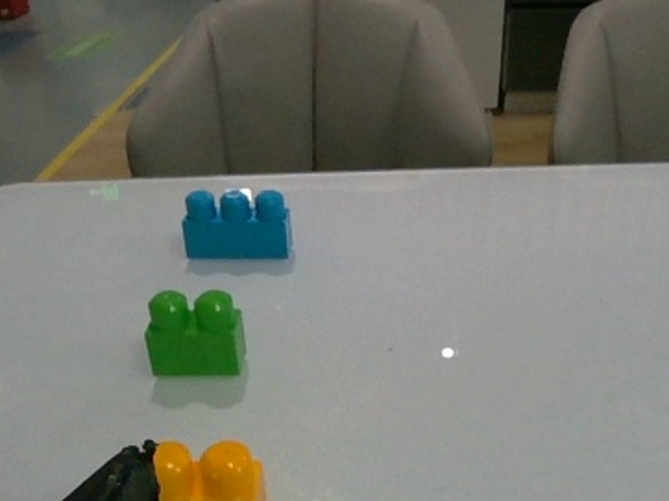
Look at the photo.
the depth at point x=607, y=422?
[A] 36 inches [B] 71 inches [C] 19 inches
C

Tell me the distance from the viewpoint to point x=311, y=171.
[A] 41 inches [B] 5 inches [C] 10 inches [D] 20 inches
A

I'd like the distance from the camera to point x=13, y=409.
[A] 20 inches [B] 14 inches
A

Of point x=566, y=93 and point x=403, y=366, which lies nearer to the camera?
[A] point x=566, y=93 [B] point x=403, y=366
B

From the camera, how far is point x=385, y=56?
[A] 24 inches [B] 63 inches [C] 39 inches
C

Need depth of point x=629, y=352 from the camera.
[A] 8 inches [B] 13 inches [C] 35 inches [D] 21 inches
D

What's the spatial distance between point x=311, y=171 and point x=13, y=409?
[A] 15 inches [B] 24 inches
B

